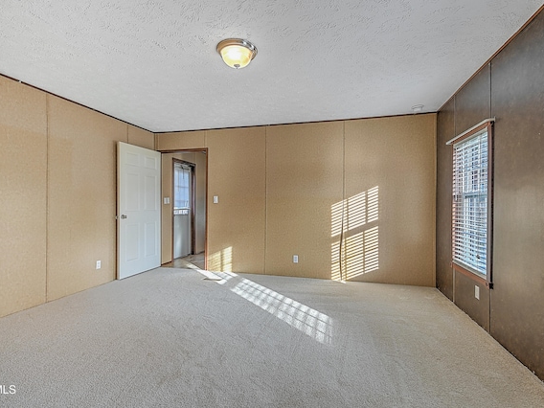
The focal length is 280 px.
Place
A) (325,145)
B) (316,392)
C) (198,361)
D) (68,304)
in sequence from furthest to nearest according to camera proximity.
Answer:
(325,145) → (68,304) → (198,361) → (316,392)

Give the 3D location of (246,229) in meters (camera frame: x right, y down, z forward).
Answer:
(-0.43, 0.43, 4.79)

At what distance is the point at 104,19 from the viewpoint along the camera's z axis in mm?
1988

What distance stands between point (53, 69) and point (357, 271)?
14.4 ft

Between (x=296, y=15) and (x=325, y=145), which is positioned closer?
(x=296, y=15)

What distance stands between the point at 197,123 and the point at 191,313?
9.74 ft

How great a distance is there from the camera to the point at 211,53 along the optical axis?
2.42m

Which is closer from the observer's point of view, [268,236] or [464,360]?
[464,360]

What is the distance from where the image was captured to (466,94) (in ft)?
9.89

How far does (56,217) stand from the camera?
3.44 meters

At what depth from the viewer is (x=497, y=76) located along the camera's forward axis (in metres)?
2.44

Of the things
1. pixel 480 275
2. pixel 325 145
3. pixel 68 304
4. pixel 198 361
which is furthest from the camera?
pixel 325 145

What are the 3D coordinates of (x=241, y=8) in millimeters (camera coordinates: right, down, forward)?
(-200, -1297, 1883)

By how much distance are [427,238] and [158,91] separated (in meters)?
4.03

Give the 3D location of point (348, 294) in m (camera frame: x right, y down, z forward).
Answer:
(0.98, 1.17, 3.67)

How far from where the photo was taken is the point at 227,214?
4881 millimetres

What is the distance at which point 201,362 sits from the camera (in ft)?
6.89

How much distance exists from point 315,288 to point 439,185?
221cm

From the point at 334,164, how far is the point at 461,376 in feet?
10.0

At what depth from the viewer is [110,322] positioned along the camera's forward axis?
2781 mm

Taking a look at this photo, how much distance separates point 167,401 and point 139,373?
403 mm

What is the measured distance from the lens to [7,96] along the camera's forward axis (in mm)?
2909

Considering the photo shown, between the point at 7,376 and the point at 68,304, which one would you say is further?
the point at 68,304
